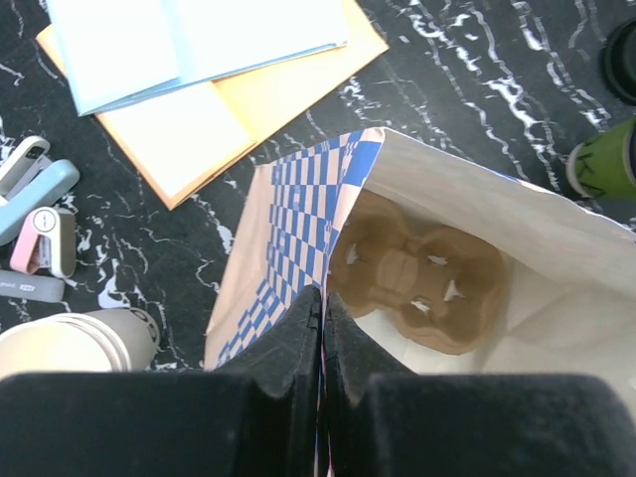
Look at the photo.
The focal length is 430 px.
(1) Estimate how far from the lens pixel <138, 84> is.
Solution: 39.5 centimetres
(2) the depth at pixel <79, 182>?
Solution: 42.0 centimetres
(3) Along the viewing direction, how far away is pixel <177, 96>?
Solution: 41.2 centimetres
